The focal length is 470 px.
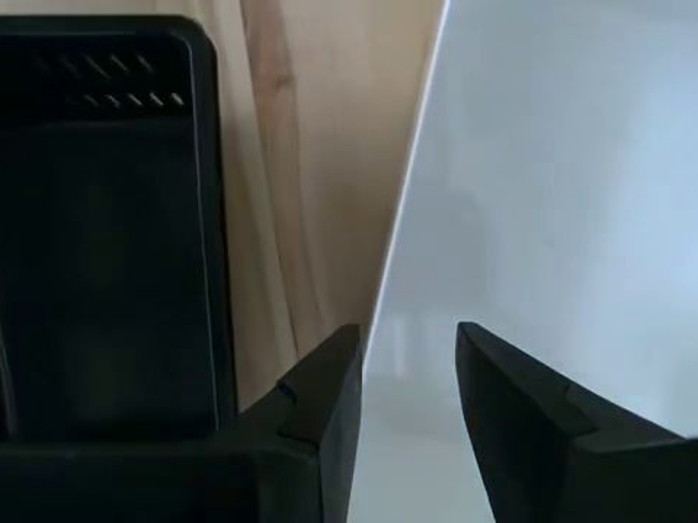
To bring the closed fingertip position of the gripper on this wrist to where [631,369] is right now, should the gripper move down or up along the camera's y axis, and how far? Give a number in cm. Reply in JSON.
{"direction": "down", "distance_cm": 2.5}

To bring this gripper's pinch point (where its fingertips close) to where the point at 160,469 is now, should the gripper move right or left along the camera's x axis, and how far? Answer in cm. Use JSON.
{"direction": "left", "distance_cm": 2.9}

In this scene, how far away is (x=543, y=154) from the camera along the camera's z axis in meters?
0.178

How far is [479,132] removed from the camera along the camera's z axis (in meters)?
0.178

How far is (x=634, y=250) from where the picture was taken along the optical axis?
183 mm

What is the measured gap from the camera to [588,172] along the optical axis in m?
0.179

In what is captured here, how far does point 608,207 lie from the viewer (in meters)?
0.180

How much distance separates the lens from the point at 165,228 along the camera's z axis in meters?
0.182

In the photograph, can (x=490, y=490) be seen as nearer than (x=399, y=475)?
Yes

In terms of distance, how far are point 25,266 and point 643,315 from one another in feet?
0.803

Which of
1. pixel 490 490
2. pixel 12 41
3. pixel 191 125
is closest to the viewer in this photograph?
pixel 490 490

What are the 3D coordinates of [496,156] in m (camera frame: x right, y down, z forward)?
(0.057, -0.041, 0.179)

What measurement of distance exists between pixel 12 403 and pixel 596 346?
0.236 metres

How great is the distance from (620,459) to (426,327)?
0.137 m

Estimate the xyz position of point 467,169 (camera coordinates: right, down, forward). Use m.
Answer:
(0.046, -0.036, 0.180)

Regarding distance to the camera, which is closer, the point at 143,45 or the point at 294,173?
the point at 143,45

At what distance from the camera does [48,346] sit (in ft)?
0.614

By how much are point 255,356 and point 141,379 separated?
45 millimetres

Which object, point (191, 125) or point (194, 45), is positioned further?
point (191, 125)

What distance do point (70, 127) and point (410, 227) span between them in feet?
0.432

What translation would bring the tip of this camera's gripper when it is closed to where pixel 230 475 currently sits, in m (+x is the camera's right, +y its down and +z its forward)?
(-0.024, -0.004, -0.074)

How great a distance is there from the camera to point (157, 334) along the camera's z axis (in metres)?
0.188

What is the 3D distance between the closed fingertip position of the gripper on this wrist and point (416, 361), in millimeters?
82

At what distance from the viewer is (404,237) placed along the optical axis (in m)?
0.184

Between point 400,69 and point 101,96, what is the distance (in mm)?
105

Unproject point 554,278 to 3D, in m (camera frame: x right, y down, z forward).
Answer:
(0.082, 0.007, 0.184)

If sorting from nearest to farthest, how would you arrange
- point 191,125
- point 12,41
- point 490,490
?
1. point 490,490
2. point 12,41
3. point 191,125
